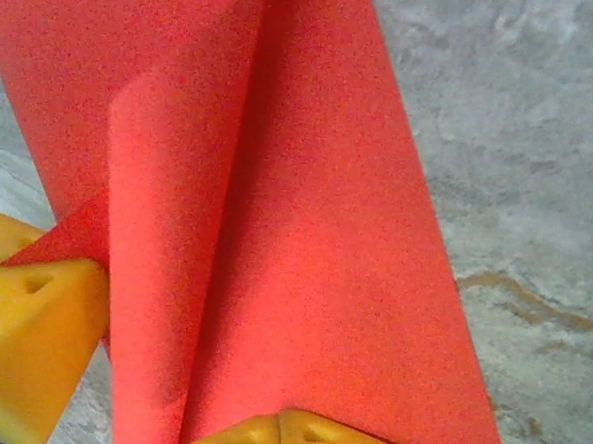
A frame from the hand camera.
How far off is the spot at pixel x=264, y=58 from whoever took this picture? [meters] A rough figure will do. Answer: Somewhere near 0.07m.
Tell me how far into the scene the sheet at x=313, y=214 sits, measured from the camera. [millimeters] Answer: 74mm or so.
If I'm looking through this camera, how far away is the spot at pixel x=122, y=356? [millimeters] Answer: About 101mm.
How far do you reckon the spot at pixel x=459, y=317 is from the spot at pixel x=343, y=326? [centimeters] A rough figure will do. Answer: I get 2cm.
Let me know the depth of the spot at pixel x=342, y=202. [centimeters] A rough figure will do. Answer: 7cm from the camera.
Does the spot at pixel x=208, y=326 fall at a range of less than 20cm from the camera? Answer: Yes.
